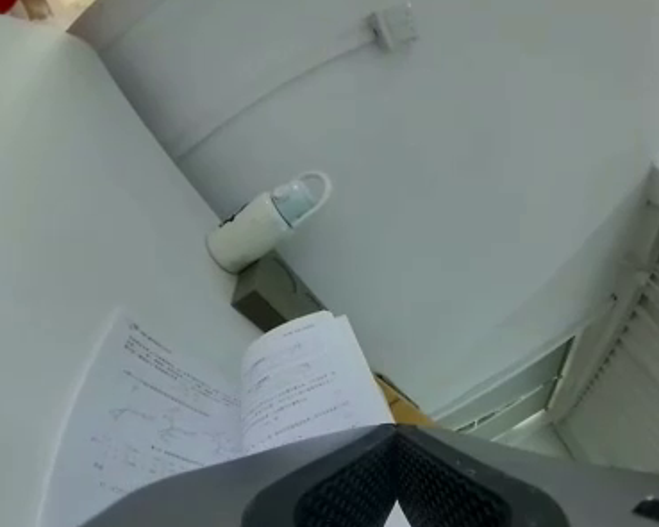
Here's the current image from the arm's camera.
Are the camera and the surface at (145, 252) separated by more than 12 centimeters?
yes

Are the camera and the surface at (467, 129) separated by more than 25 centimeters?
yes

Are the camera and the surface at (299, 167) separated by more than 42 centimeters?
yes

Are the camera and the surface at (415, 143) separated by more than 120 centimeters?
no

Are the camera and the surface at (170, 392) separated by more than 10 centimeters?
yes

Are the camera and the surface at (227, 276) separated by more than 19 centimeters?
yes

